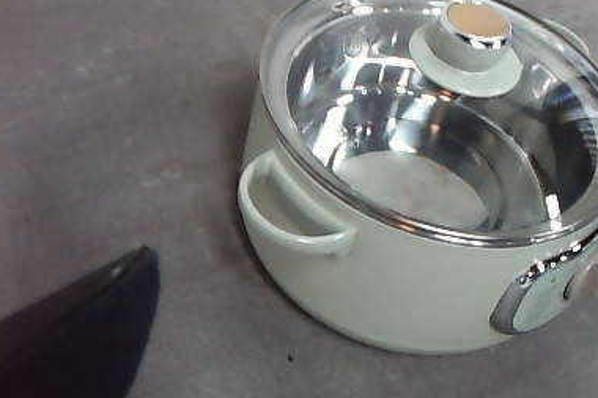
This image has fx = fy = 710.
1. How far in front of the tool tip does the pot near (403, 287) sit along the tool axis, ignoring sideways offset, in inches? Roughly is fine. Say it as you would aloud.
Nine inches
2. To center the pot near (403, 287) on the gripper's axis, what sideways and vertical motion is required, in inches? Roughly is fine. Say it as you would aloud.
Zero inches right, then six inches down
